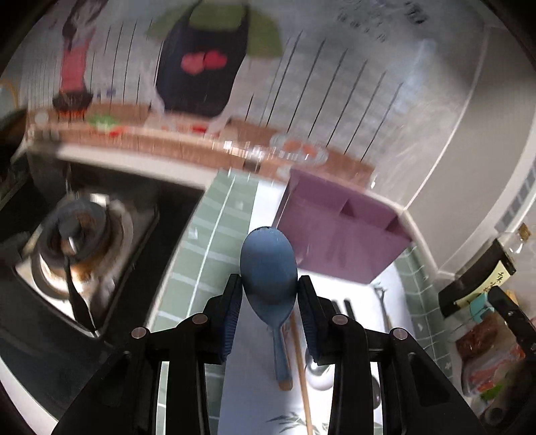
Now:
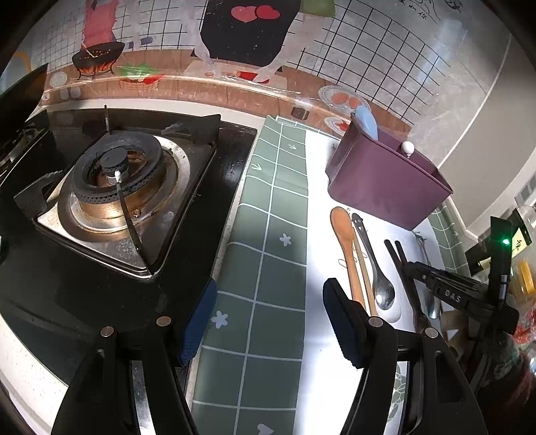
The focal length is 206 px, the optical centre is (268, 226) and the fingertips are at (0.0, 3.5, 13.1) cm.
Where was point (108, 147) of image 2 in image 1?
[66, 214]
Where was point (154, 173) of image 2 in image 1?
[100, 244]
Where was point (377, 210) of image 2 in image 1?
[328, 268]
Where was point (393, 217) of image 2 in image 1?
[347, 272]
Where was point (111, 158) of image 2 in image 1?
[67, 227]
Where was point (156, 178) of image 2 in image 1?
[101, 248]
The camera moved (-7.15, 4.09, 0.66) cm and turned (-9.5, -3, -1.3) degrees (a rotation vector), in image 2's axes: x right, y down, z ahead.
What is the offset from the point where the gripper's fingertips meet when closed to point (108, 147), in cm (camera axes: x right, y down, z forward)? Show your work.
Same point in image 1: (66, 214)
Lens distortion: too large to triangulate
Depth ≈ 17.8 cm
Right of the camera ≈ -19.3 cm
Down from the camera ≈ -9.5 cm
Offset = (right, down, depth) - fingertips = (-19.3, -9.5, 17.8) - (0.0, 3.5, 13.1) = (-19.3, -13.0, 4.7) cm
Would the fingertips close on that exact spot? no
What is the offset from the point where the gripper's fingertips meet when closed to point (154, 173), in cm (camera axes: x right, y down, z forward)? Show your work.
Same point in image 1: (100, 244)
Lens distortion: too large to triangulate
Depth ≈ 18.1 cm
Right of the camera ≈ -11.6 cm
Down from the camera ≈ -5.4 cm
Offset = (right, down, depth) - fingertips = (-11.6, -5.4, 18.1) - (0.0, 3.5, 13.1) = (-11.6, -8.9, 5.0) cm
Would the fingertips close on that exact spot? no
